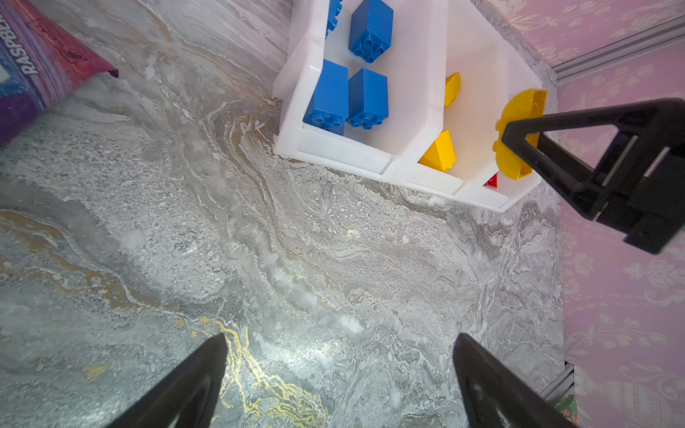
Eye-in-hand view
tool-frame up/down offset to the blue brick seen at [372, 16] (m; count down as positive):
-0.14
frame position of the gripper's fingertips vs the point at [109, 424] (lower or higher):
higher
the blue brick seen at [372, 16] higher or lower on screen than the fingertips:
higher
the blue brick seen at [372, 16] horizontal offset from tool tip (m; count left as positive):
-0.03
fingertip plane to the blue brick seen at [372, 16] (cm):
22
